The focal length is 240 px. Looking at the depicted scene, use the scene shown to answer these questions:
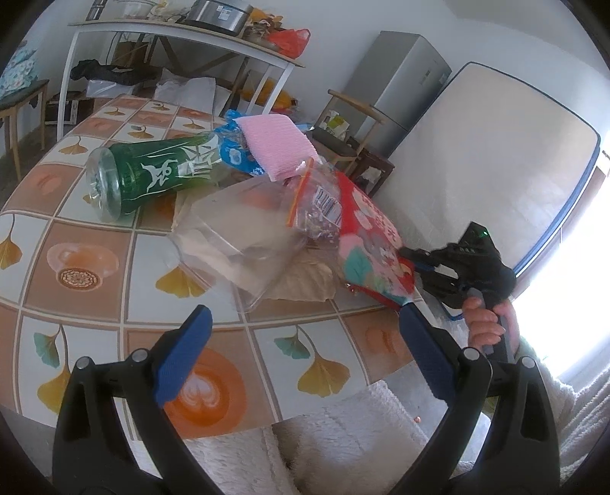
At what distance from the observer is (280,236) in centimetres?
20.9

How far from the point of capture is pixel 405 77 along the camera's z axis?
4.952 feet

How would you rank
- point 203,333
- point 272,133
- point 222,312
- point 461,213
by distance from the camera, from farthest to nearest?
point 461,213 > point 272,133 > point 222,312 > point 203,333

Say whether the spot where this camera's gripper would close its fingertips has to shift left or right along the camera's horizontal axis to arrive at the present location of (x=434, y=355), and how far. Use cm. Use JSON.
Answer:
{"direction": "right", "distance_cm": 5.0}

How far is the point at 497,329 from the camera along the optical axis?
0.198 meters

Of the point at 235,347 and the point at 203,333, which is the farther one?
the point at 235,347

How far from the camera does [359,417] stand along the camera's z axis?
16.9cm

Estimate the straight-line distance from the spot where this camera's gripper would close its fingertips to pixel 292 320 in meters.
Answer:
0.075

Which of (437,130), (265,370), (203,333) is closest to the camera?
(203,333)

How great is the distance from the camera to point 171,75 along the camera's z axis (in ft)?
3.268

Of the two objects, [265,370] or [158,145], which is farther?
[158,145]

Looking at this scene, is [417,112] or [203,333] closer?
[203,333]

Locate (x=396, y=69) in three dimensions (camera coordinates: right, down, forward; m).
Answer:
(0.754, -1.437, 1.452)

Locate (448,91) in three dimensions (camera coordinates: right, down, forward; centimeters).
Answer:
(127.8, -135.8, 149.1)

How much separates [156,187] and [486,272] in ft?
1.265

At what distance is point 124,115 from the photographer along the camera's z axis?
31.5cm

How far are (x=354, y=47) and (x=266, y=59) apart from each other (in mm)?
1668

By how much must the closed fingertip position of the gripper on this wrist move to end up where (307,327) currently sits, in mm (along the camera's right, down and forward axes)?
(2, 41, 68)

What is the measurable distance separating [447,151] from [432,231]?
0.657 m

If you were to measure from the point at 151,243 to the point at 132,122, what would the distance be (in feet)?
1.076

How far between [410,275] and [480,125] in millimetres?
1790

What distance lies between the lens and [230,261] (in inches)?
7.14

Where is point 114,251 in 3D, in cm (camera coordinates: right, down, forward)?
(-16.3, 0.8, 15.0)

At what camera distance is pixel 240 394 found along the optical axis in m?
0.128

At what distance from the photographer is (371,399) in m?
0.183

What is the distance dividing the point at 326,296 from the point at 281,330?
0.071 m

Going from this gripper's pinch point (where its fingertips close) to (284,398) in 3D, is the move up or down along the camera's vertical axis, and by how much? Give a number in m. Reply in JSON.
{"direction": "down", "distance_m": 0.076}
